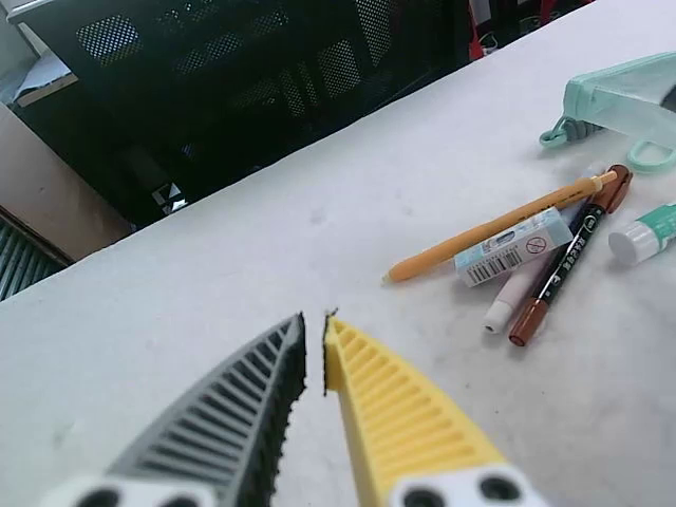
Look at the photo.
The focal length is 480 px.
| farther from viewpoint the long yellow pencil seen at (487,229) vs the white tabletop seen at (265,243) | The white tabletop |
| the spot at pixel (616,301) depth estimate | 22.8 centimeters |
| the spot at pixel (238,160) camera depth | 61.6 centimeters |
